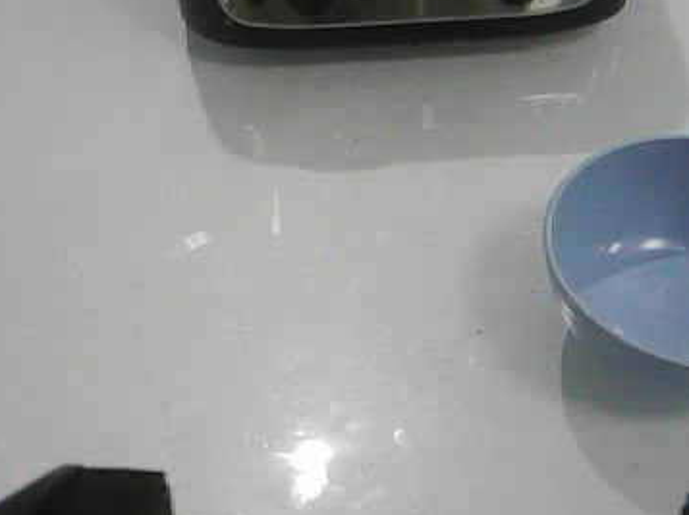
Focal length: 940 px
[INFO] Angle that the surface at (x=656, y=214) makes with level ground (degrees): 65
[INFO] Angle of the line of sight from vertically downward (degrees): 43
